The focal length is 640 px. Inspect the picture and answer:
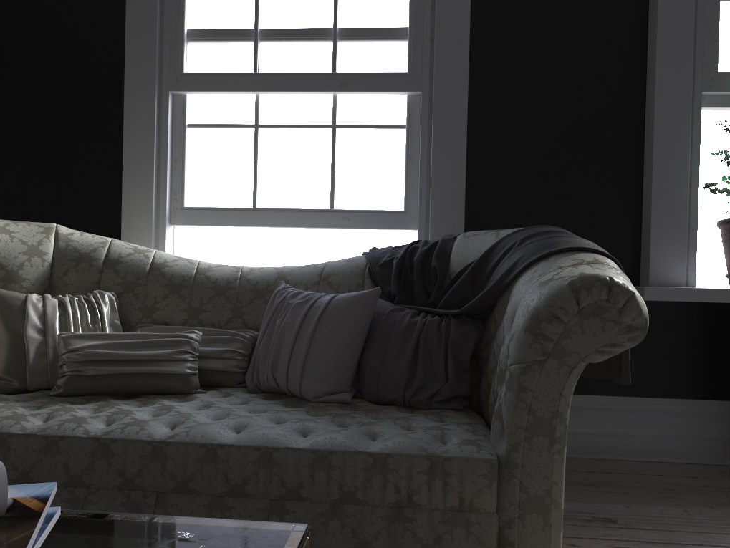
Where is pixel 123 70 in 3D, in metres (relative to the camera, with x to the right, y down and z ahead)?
(-1.36, -1.14, 3.60)

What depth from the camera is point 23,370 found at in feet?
7.82

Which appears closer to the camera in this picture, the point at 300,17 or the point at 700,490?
the point at 700,490

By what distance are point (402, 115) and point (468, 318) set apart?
1.49m

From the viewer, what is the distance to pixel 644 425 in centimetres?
331

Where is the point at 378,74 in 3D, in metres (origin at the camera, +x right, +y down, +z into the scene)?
(0.07, -1.05, 3.37)

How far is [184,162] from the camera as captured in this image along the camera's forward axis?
11.5 feet

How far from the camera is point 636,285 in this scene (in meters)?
3.35

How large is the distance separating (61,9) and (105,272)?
1.77 metres

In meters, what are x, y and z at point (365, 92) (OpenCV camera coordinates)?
(0.00, -0.96, 3.37)

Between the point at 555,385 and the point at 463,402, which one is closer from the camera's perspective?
the point at 555,385

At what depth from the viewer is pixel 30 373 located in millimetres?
2383

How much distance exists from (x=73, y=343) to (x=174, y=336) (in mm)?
364

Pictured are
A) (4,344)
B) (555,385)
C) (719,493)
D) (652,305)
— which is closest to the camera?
(555,385)

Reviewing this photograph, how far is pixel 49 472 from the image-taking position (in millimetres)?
1885

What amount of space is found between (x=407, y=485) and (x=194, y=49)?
2.70 meters

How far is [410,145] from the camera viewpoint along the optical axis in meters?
3.40

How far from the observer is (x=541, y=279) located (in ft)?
6.32

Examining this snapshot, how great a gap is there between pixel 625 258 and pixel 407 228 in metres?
1.15

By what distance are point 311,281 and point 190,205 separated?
3.56 ft

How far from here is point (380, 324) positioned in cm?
246

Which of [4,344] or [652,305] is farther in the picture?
[652,305]

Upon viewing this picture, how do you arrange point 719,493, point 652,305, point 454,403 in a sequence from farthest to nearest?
point 652,305
point 719,493
point 454,403
